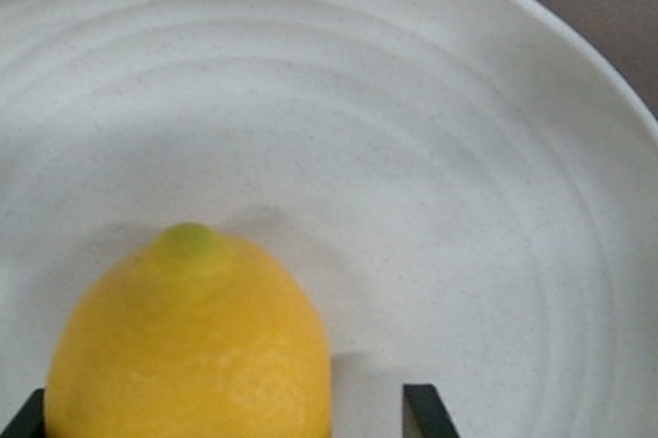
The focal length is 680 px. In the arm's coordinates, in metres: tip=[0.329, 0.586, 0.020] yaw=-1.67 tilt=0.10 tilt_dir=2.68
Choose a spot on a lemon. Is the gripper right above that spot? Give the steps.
Lemon: pixel (192, 403)
Spot straight below the gripper: (235, 407)
Offset right in the picture ~ -0.004 m
Offset up in the picture ~ 0.023 m
Picture right, in the arm's axes = (cos(yaw), sin(yaw)) = (cos(-1.67), sin(-1.67)) = (-0.099, -0.995)
Picture up, in the arm's axes = (-sin(yaw), cos(yaw)) = (0.995, -0.099)
Move = offset right * picture right + offset up * picture up = -0.004 * (-0.099, -0.995) + 0.023 * (0.995, -0.099) = (0.023, 0.002) m
New position = tip + move = (0.329, 0.586) + (0.023, 0.002) = (0.352, 0.588) m
Distance to move = sqrt(0.023**2 + 0.002**2) = 0.023 m
Lined up (within 0.02 m)? 0.023 >= 0.02, so no
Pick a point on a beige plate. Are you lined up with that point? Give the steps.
Beige plate: pixel (505, 227)
Spot straight below the gripper: (235, 407)
Offset right in the picture ~ 0.065 m
Offset up in the picture ~ 0.043 m
Picture right, in the arm's axes = (cos(yaw), sin(yaw)) = (cos(-1.67), sin(-1.67)) = (-0.099, -0.995)
Picture up, in the arm's axes = (-sin(yaw), cos(yaw)) = (0.995, -0.099)
Move = offset right * picture right + offset up * picture up = 0.065 * (-0.099, -0.995) + 0.043 * (0.995, -0.099) = (0.036, -0.069) m
New position = tip + move = (0.329, 0.586) + (0.036, -0.069) = (0.365, 0.517) m
Distance to move = sqrt(0.036**2 + (-0.069)**2) = 0.078 m
Lined up (within 0.02 m)? 0.078 >= 0.02, so no
